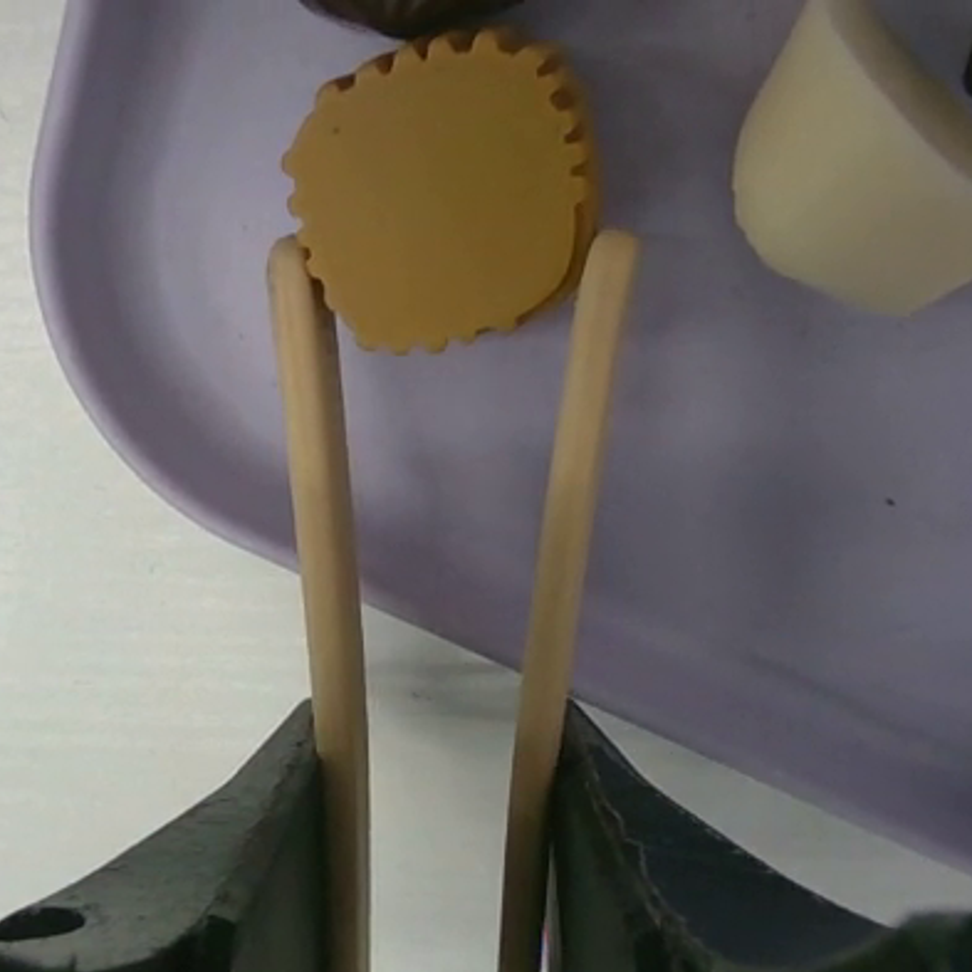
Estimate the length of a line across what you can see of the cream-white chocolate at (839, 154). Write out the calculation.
True size ≈ 2.5 cm
Edge pixels: (770, 74), (953, 288)
Size in the image = √((953 - 770)² + (288 - 74)²) = 282 px
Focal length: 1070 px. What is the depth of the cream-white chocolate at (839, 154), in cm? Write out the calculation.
Distance = focal length × true size / size in the image = 1070 × 2.5 / 282 = 9.5 cm
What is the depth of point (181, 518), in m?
0.15
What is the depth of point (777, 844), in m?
0.16
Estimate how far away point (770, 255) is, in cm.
10.0
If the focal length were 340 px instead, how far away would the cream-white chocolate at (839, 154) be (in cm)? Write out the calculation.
Distance = focal length × true size / size in the image = 340 × 2.5 / 282 = 3.0 cm
